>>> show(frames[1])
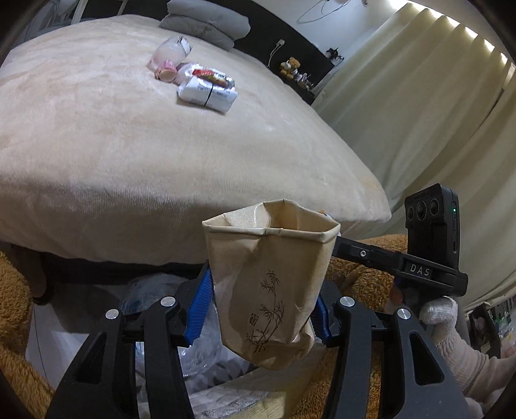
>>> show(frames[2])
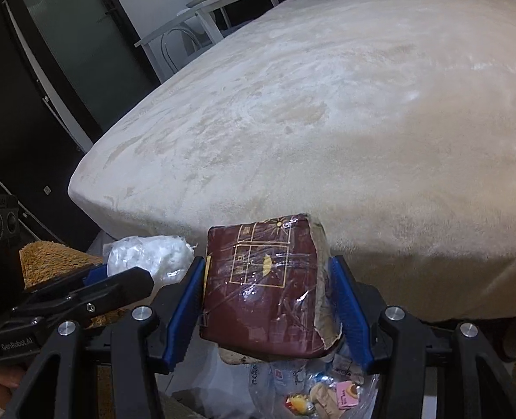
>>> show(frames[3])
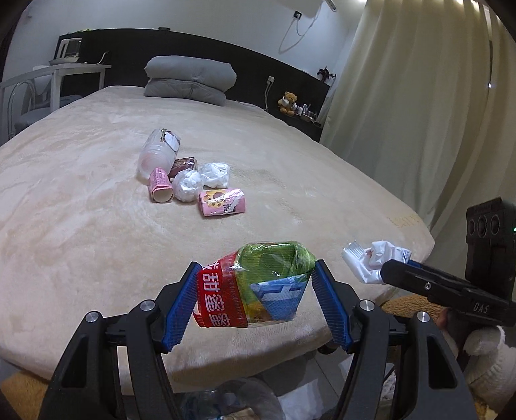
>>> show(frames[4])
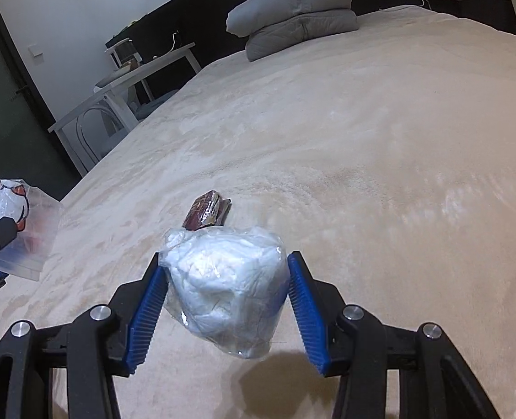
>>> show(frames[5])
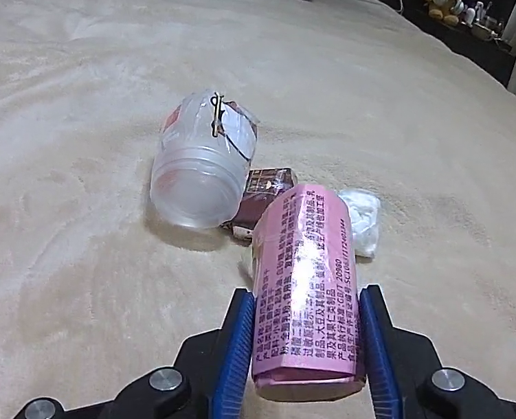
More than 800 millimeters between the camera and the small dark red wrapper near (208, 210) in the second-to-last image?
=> no
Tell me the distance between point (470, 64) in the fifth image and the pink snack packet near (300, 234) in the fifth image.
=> about 1223 millimeters
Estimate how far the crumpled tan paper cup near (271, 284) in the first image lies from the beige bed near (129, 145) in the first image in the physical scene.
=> about 184 millimeters
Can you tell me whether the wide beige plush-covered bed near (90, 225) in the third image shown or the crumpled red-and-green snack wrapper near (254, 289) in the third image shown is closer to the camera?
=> the crumpled red-and-green snack wrapper
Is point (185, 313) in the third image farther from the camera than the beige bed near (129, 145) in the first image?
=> no
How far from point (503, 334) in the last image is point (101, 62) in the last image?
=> about 483 millimeters
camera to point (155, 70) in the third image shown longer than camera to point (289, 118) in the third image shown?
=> no
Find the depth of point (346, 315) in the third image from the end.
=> about 70 millimeters
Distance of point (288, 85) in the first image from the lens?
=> about 1150 millimeters
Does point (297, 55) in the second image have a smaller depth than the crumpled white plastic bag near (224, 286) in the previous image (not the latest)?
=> no
